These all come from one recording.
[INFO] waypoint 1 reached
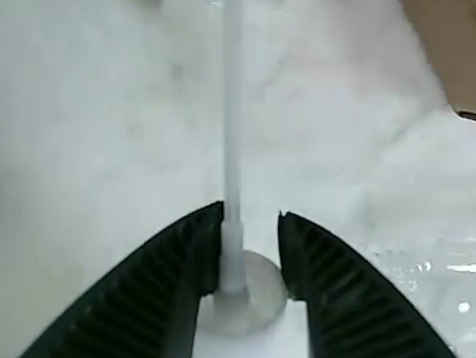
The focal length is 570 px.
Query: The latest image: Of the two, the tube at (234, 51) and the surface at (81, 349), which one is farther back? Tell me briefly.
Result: That would be the tube at (234, 51).
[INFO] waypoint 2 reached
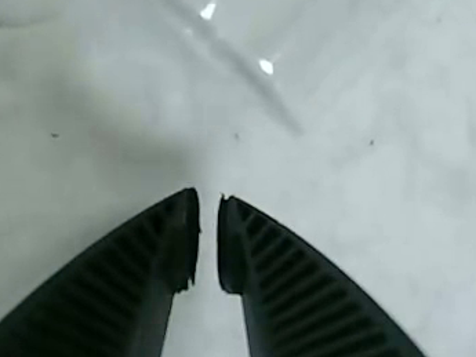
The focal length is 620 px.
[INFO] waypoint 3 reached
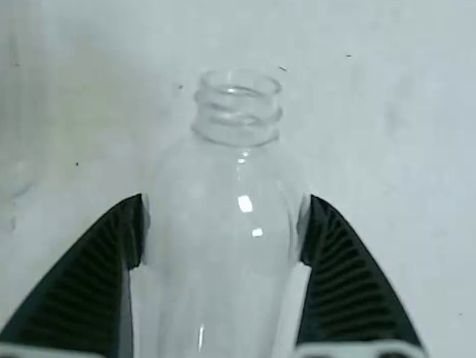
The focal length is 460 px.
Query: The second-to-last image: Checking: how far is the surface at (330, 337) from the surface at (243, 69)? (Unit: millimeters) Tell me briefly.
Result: Just about 69mm.
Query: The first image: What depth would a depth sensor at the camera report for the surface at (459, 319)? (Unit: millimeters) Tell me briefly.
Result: Roughly 252mm from the viewpoint.
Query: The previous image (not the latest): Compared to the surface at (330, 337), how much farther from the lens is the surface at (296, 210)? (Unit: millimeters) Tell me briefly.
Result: I'd say 54mm.
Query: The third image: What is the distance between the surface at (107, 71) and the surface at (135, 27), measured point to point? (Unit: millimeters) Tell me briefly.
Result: About 21mm apart.
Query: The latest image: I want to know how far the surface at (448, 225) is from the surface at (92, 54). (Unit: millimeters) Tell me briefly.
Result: About 175mm.
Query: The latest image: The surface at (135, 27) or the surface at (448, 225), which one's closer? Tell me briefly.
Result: Closer: the surface at (135, 27)
